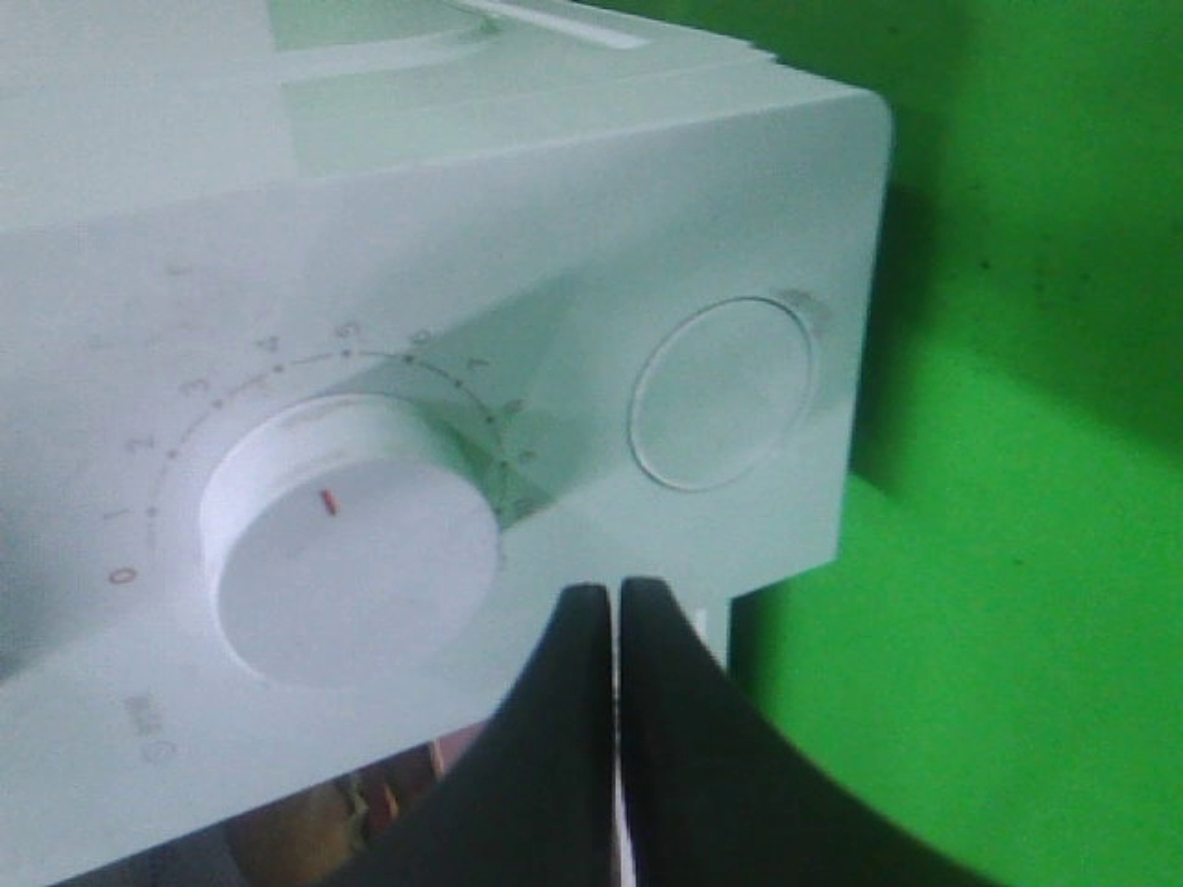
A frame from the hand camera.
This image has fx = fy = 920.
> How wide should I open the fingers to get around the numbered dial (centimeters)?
About 3.3 cm.
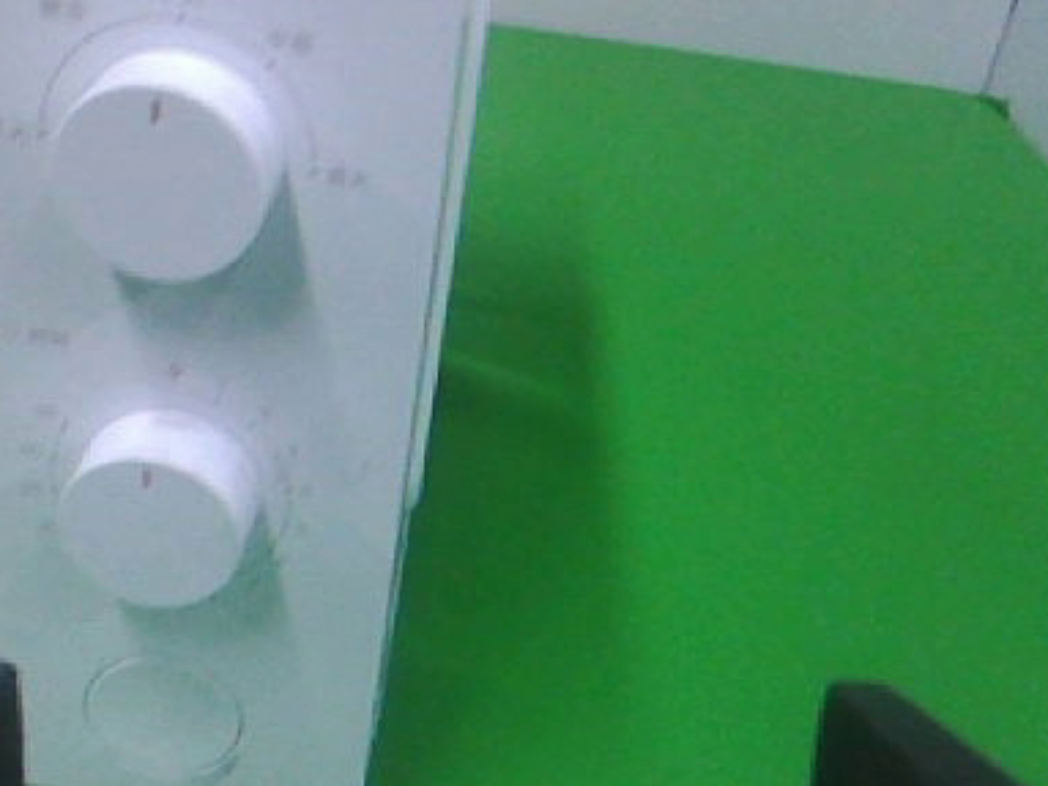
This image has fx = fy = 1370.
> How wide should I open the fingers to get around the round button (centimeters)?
About 3.5 cm.
